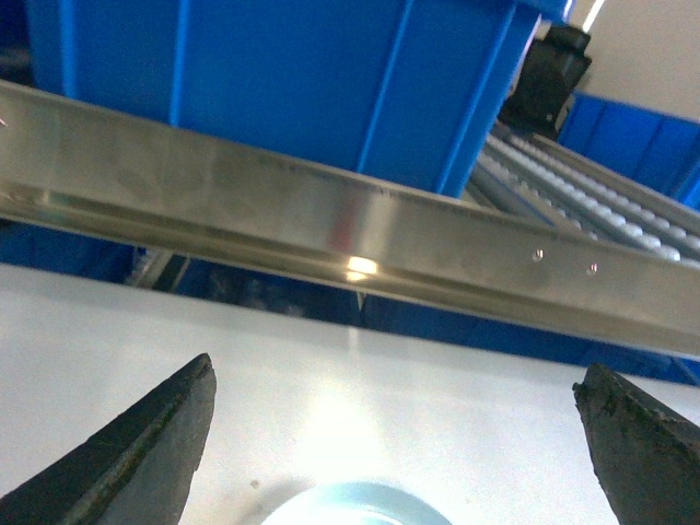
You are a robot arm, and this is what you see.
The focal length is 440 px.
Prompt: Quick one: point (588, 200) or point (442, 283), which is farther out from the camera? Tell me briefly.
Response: Measured from the camera, the farther of point (442, 283) and point (588, 200) is point (588, 200).

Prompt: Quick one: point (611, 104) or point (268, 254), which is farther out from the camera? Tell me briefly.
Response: Measured from the camera, the farther of point (268, 254) and point (611, 104) is point (611, 104).

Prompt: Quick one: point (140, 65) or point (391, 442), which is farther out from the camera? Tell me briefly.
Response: Measured from the camera, the farther of point (391, 442) and point (140, 65) is point (391, 442).

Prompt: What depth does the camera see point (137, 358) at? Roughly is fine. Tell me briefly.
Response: The estimated depth of point (137, 358) from the camera is 36 cm.

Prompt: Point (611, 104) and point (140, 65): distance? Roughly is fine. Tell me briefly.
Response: The Euclidean distance from point (611, 104) to point (140, 65) measures 109 cm.

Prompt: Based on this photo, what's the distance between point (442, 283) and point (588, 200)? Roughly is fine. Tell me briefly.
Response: Going straight from point (442, 283) to point (588, 200) covers 47 cm.

